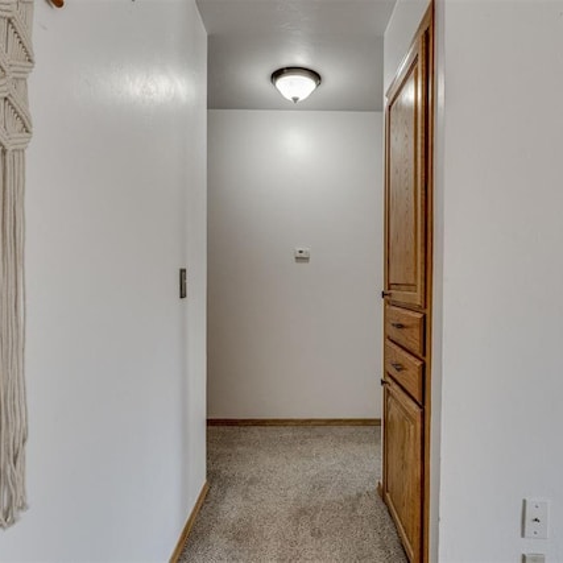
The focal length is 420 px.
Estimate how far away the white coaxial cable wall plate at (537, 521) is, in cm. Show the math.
Opposite edges: (536, 498), (534, 539)
Actual size ≈ 12.4 cm
Size in the image = sqrt((536 - 534)^2 + (539 - 498)^2) = 41 px
Depth = focal length * actual size / size in the image = 420 * 12.4 / 41 = 127.0 cm
